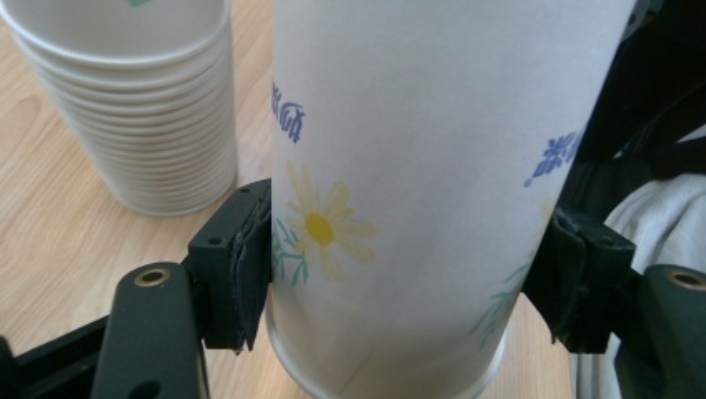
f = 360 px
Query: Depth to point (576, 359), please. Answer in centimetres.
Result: about 21.7cm
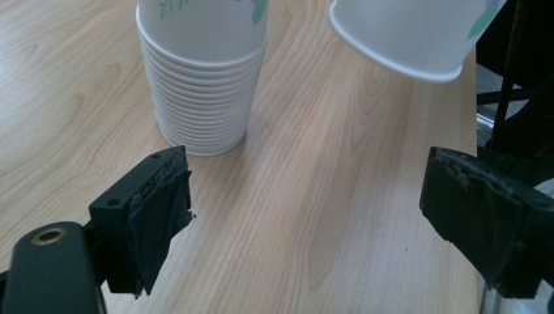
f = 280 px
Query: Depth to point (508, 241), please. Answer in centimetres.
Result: about 6.2cm
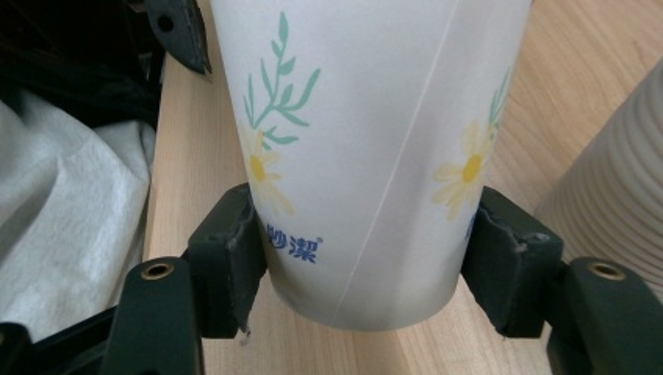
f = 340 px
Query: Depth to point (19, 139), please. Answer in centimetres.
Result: about 23.0cm
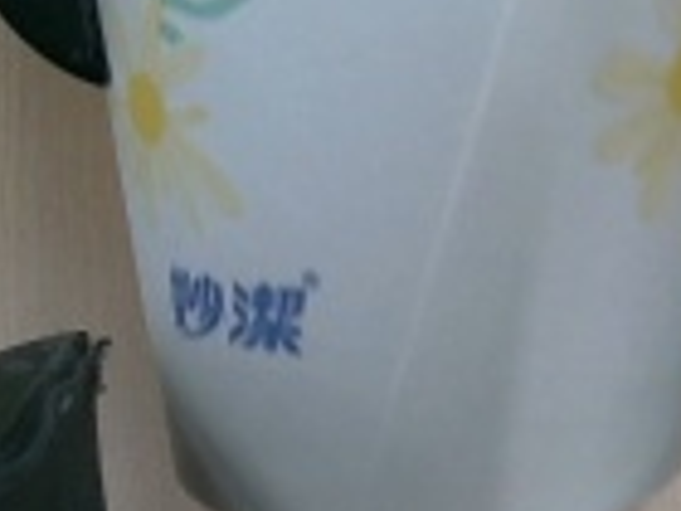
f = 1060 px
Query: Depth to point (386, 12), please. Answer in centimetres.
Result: about 7.9cm
